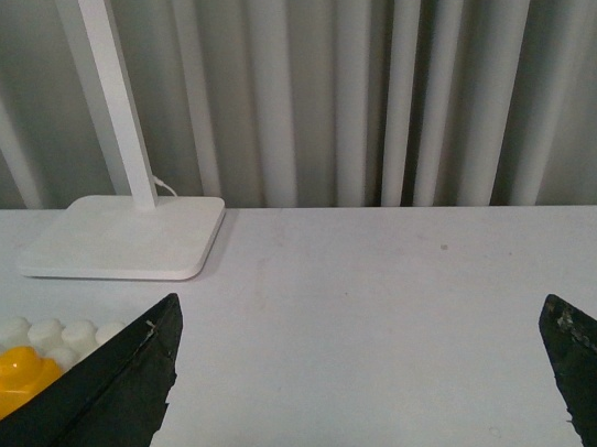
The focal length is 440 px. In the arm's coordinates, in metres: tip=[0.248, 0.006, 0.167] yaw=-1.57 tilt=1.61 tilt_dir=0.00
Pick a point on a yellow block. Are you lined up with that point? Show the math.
Yellow block: pixel (6, 375)
Where the gripper would land, going straight down: below the picture
Offset right in the picture ≈ -0.227 m
Offset up in the picture ≈ 0.131 m
Picture right, in the arm's axes = (cos(yaw), sin(yaw)) = (cos(-1.57), sin(-1.57)) = (0.001, -1.000)
Picture up, in the arm's axes = (-sin(yaw), cos(yaw)) = (1.000, 0.001)
Move = offset right * picture right + offset up * picture up = -0.227 * (0.001, -1.000) + 0.131 * (1.000, 0.001) = (0.131, 0.227) m
New position = tip + move = (0.248, 0.006) + (0.131, 0.227) = (0.379, 0.233) m
Distance to move = sqrt(0.131^2 + 0.227^2) = 0.262 m
Lined up (within 0.02 m)? 0.262 >= 0.02, so no
